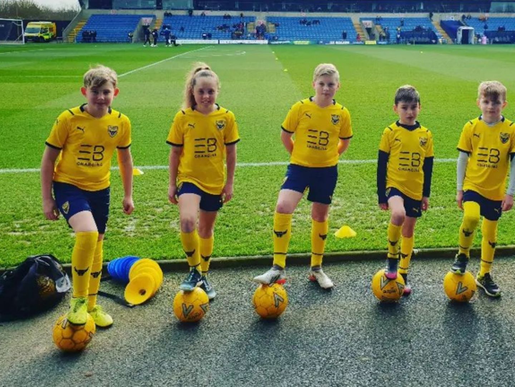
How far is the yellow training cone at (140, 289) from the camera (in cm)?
494.5
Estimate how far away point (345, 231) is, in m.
6.398
